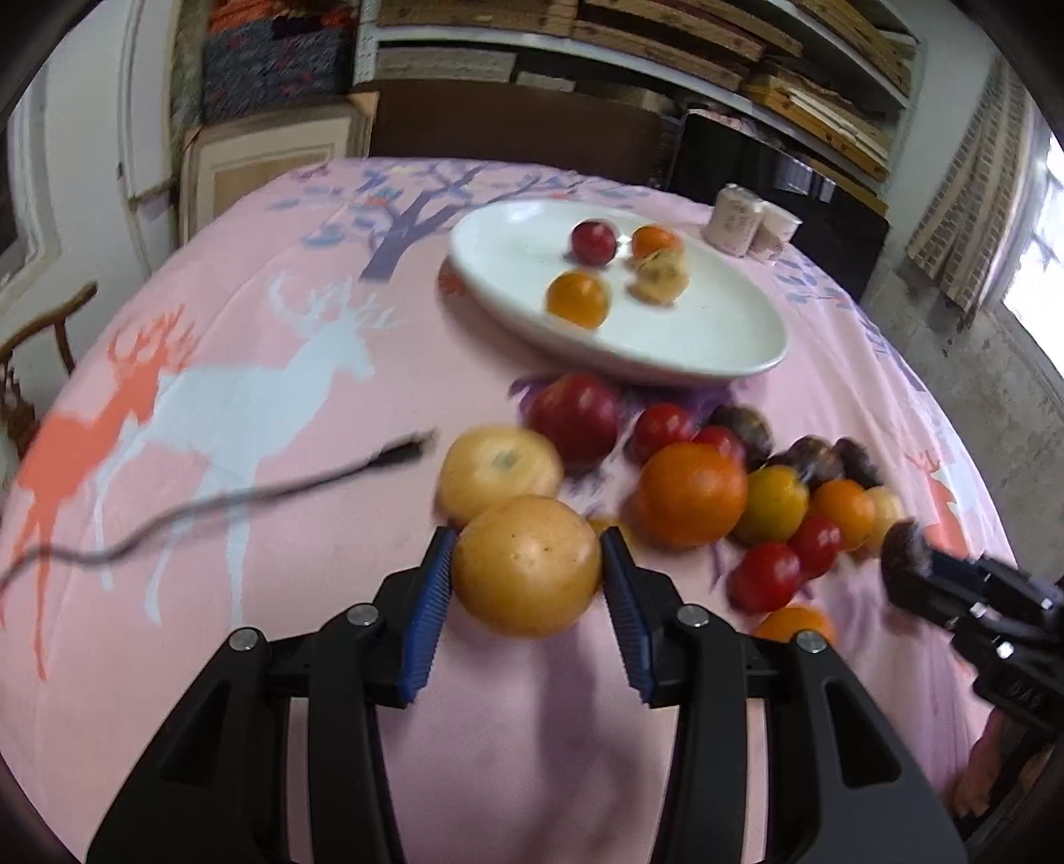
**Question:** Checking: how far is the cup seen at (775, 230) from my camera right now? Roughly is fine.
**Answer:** 43 centimeters.

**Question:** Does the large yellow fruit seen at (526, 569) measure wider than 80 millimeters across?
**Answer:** No.

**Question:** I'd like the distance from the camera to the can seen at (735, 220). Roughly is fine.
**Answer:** 42 centimeters.

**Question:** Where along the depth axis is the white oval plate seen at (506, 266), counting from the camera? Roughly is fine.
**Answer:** 28 centimeters.

